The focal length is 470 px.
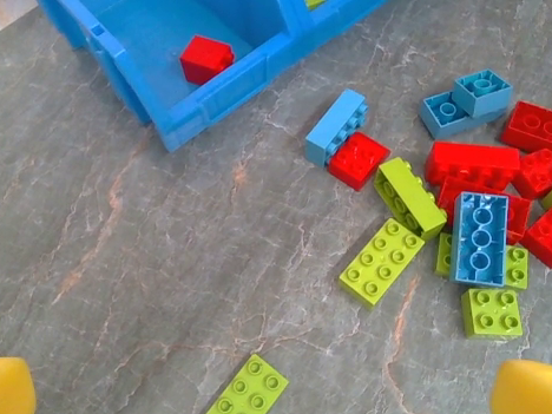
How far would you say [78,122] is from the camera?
1.457 feet

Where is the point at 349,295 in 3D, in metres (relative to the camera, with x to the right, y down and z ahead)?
(0.056, 0.067, 0.355)

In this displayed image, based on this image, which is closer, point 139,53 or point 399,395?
point 399,395

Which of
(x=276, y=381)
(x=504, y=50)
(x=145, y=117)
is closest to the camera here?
(x=276, y=381)

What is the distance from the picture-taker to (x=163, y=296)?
0.362 metres

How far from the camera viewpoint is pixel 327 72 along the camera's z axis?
0.453 m

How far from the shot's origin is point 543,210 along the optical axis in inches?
14.81

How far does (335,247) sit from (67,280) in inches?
8.65

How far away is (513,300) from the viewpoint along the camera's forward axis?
1.063 ft

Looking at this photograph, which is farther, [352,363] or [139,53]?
[139,53]

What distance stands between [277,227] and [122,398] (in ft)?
0.572

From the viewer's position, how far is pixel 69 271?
37.5 centimetres

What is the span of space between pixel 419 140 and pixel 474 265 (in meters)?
0.127

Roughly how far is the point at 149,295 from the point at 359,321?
163 mm

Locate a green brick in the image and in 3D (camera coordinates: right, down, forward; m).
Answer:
(243, 403), at (-0.022, 0.135, 0.316)

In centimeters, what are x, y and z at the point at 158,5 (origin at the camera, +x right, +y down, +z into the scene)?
(-13.0, -22.4, 50.8)

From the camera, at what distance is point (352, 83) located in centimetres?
44.6

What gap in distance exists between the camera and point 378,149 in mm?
392
